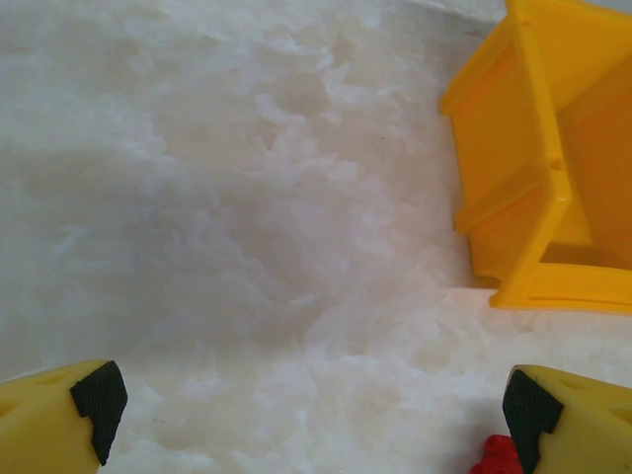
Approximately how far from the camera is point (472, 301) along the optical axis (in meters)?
0.230

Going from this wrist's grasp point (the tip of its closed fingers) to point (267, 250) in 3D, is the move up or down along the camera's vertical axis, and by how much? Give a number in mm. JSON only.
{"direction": "up", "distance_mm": 29}

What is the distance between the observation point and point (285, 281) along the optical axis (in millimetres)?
206

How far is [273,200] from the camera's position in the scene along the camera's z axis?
22.1 centimetres

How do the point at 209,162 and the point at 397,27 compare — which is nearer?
the point at 209,162

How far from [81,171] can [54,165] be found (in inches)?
0.51

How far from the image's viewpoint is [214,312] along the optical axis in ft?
0.628

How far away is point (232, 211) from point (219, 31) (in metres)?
0.131

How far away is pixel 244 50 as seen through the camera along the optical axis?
0.254 m

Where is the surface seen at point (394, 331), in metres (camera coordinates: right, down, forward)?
(0.046, 0.050, 0.211)

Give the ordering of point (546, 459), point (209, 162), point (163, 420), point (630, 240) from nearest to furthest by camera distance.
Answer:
point (546, 459) < point (163, 420) < point (209, 162) < point (630, 240)

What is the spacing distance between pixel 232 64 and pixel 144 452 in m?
0.221

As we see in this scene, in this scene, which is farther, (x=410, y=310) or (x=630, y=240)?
(x=630, y=240)

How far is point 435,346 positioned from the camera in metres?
0.214

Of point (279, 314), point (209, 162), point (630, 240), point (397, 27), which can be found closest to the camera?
point (279, 314)

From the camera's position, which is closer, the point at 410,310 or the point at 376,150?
the point at 410,310

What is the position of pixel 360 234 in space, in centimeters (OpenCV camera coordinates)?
(3.0, -0.3, 22.7)

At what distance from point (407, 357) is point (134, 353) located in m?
0.136

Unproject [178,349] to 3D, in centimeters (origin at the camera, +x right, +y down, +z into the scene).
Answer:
(-6.2, 5.1, 18.2)

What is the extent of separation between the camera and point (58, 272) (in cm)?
18.0

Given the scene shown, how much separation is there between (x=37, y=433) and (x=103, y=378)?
0.020 meters

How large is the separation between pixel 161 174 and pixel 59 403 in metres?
0.156

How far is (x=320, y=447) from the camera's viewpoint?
0.182 metres

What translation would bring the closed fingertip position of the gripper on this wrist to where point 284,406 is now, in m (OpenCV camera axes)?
(-0.012, 0.045, 0.090)

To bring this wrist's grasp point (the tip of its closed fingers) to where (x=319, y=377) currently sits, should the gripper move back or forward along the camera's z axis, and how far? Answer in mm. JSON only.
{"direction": "forward", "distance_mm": 99}

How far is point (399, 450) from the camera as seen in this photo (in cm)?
19.0

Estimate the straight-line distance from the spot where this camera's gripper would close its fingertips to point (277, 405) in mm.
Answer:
101
